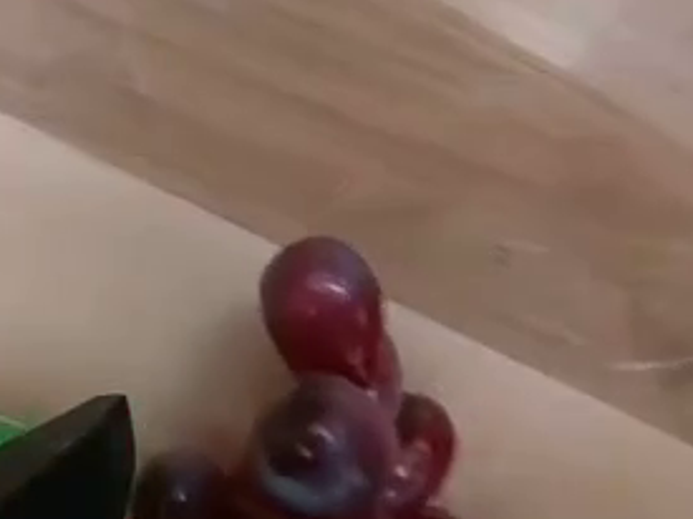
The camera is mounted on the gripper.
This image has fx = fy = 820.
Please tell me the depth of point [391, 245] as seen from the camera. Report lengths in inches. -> That's 5 in.
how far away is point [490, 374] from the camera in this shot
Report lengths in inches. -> About 6 in from the camera.
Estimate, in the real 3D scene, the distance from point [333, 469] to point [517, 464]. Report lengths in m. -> About 0.06 m.
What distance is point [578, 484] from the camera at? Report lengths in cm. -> It's 15 cm away.
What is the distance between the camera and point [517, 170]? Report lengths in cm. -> About 13 cm.
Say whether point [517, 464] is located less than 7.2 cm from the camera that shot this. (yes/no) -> No
